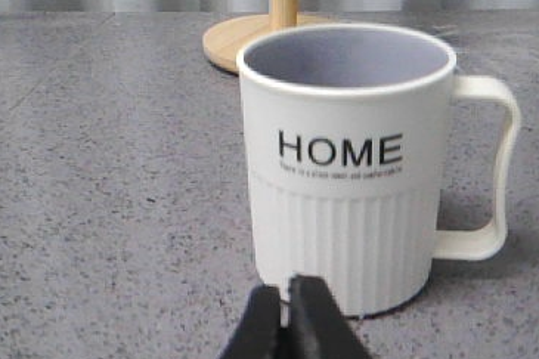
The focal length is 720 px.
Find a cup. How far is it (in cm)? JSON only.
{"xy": [344, 101], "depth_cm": 23.2}
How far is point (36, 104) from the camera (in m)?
0.488
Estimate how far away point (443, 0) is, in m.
0.685
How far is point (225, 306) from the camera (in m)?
0.285
